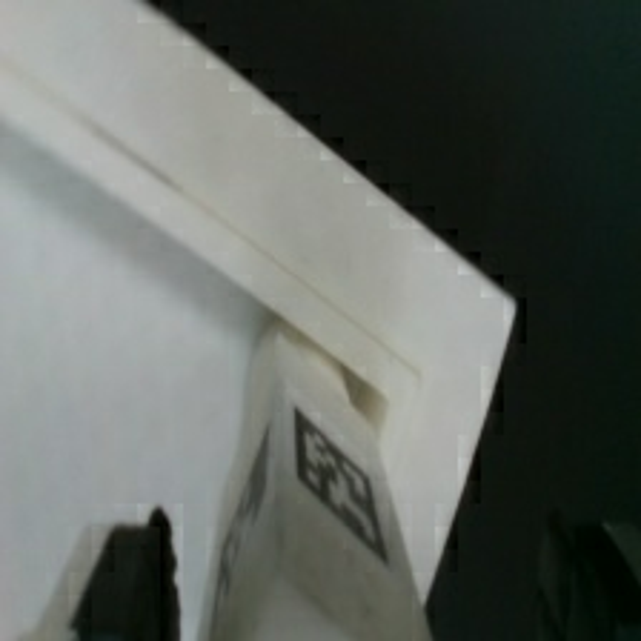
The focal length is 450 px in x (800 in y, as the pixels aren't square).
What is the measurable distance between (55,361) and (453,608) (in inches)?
5.65

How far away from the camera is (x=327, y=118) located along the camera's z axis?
0.460 ft

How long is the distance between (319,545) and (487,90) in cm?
10.7

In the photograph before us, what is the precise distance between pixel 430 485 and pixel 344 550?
59mm

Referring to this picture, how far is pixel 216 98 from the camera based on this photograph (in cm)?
11.0

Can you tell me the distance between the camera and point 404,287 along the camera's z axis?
12.1 centimetres

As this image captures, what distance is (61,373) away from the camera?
14.1cm

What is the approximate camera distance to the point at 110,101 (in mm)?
108

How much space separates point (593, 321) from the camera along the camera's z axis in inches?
6.23

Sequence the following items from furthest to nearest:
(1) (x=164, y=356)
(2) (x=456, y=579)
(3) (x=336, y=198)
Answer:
1. (2) (x=456, y=579)
2. (1) (x=164, y=356)
3. (3) (x=336, y=198)

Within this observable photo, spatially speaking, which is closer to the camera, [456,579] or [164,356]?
[164,356]

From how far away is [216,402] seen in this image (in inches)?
5.77

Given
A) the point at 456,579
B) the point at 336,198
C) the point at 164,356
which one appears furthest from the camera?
the point at 456,579

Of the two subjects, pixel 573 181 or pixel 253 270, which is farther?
pixel 573 181

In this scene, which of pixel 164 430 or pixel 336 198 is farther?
pixel 164 430

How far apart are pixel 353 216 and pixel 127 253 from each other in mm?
71

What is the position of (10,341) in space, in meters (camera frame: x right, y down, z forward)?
(-0.096, 0.005, 0.138)

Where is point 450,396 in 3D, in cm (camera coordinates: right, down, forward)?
(3.5, 1.3, 12.6)

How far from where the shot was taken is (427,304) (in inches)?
4.80

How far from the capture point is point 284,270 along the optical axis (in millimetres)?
117

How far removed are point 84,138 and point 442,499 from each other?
0.354 ft

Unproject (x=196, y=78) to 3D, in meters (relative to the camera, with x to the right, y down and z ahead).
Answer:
(-0.031, -0.032, 0.109)

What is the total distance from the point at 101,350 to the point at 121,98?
0.173 feet
